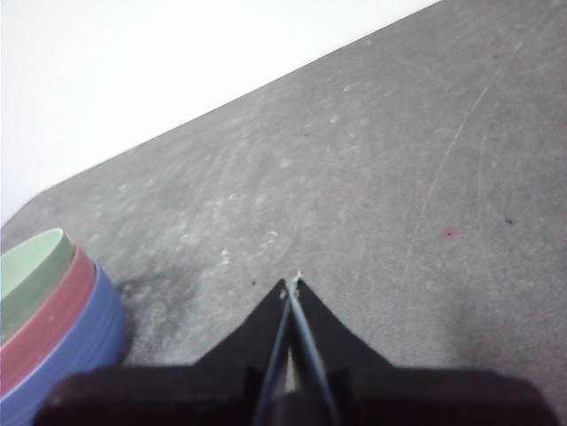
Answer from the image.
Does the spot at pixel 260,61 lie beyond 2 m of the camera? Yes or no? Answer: No.
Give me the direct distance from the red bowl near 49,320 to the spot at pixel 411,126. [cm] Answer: 35.0 cm.
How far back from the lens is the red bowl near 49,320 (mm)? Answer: 269 mm.
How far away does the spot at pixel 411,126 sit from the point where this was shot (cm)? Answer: 40.0 cm.
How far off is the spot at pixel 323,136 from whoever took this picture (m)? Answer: 0.479 m.
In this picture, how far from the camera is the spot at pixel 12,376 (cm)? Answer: 25.2 cm.
